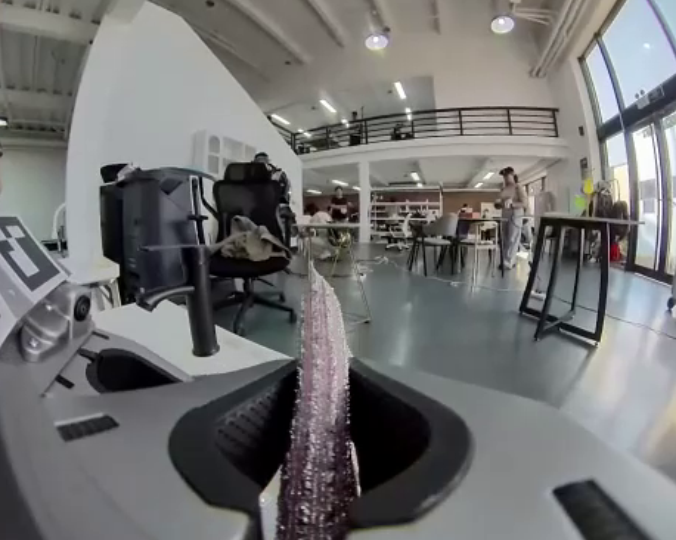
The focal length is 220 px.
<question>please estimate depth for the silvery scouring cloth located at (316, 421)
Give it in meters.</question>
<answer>around 0.07 m</answer>
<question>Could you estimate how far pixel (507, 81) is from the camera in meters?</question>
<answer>around 3.63 m</answer>
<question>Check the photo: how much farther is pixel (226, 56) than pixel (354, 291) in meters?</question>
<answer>around 1.87 m</answer>
